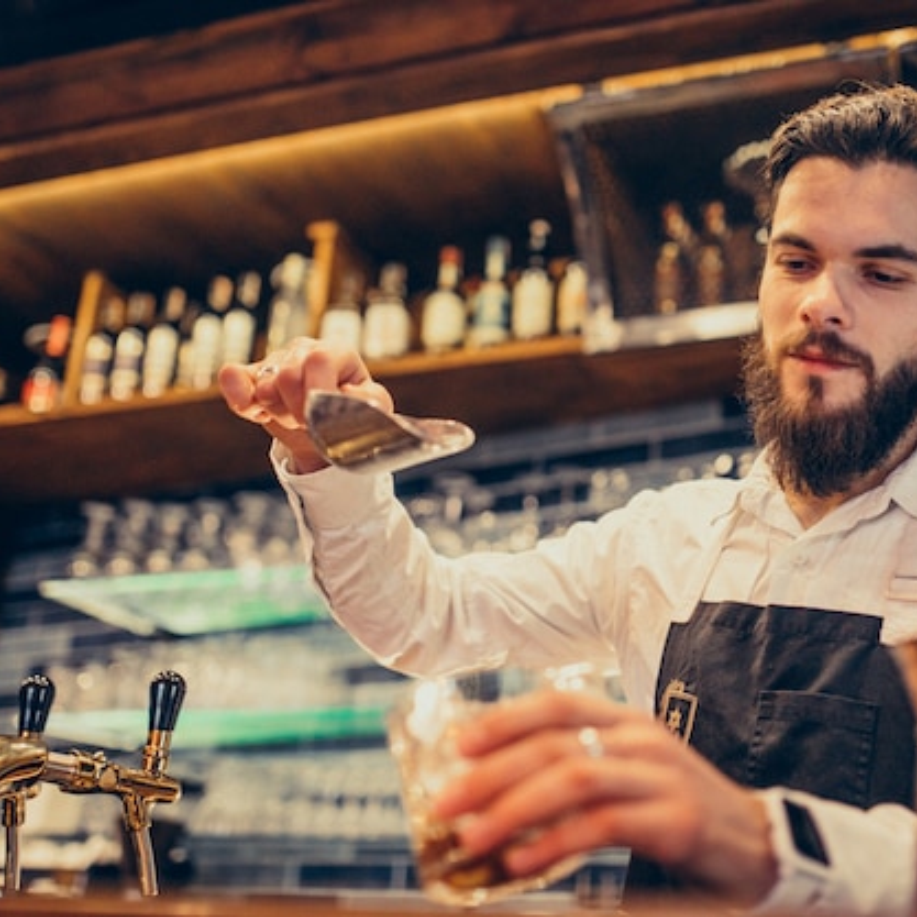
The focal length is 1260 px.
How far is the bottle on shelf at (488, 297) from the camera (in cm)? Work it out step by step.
Endpoints: (498, 235), (486, 345)
True span ≈ 24.3 cm
Apparent span = √((498 − 486)² + (345 − 235)²) = 111 px
Distance = focal length × true span / apparent span = 1260 × 24.3 / 111 = 275.8 cm
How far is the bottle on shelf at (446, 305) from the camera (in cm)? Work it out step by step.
Endpoints: (443, 246), (442, 351)
True span ≈ 23.6 cm
Apparent span = √((443 − 442)² + (351 − 246)²) = 105 px
Distance = focal length × true span / apparent span = 1260 × 23.6 / 105 = 283.2 cm
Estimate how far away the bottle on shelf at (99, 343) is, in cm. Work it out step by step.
Endpoints: (113, 295), (88, 404)
True span ≈ 26.8 cm
Apparent span = √((113 − 88)² + (404 − 295)²) = 112 px
Distance = focal length × true span / apparent span = 1260 × 26.8 / 112 = 301.5 cm
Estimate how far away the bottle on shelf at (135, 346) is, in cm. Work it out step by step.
Endpoints: (142, 292), (120, 400)
True span ≈ 26.8 cm
Apparent span = √((142 − 120)² + (400 − 292)²) = 110 px
Distance = focal length × true span / apparent span = 1260 × 26.8 / 110 = 307.0 cm
